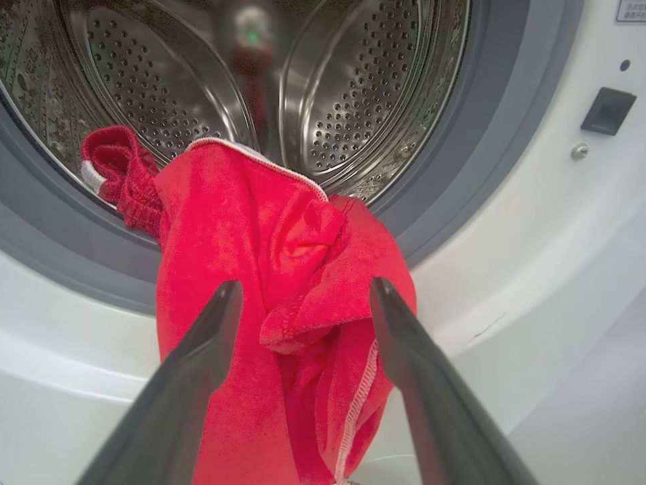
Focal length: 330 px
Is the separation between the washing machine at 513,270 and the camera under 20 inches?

Yes.

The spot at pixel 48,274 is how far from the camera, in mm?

188

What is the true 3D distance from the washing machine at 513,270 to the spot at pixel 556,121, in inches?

4

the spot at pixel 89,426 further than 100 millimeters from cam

Yes.

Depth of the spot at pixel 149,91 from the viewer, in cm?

46

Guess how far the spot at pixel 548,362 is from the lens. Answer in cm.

26

